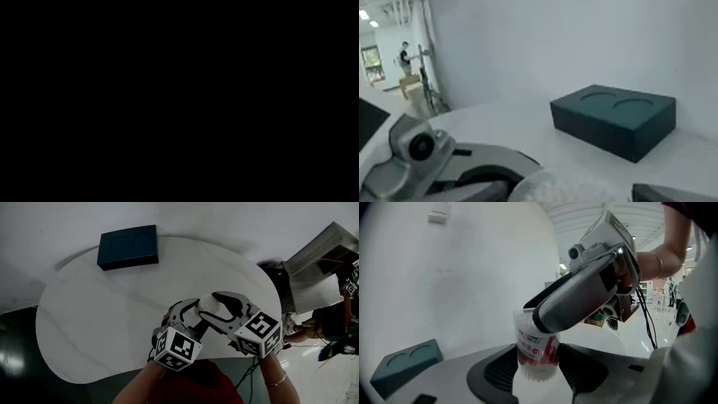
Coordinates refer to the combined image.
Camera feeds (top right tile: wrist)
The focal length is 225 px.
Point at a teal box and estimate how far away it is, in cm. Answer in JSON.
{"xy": [612, 117], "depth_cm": 39.7}
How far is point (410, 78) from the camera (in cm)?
366.8
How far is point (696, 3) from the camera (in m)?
0.351
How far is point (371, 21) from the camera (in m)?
3.386
